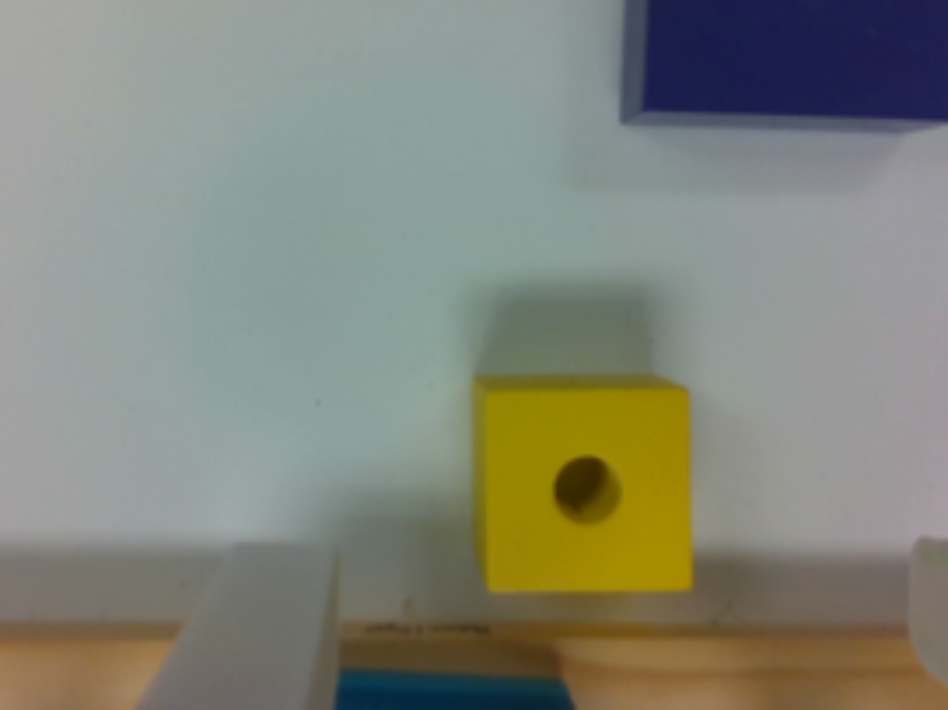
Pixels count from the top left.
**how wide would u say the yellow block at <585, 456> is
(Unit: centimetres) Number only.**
5.1

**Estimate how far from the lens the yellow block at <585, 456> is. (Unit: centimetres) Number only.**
26.3

